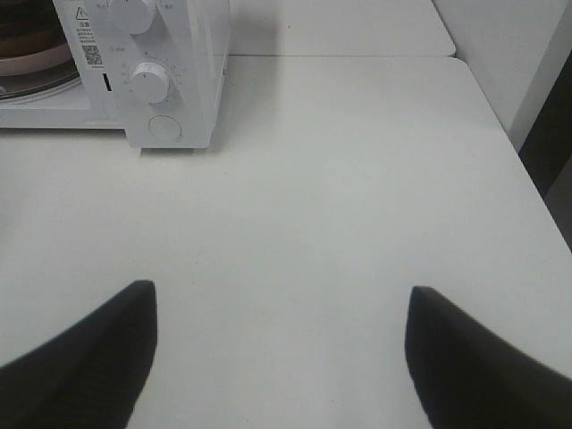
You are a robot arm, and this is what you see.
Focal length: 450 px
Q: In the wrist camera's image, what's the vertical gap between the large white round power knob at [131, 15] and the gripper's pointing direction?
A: 8.1 cm up
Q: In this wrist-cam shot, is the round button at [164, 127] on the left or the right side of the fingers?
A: left
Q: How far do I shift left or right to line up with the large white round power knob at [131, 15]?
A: 12.8 cm to the left
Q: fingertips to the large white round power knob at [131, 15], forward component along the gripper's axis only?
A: approximately 32.4 cm
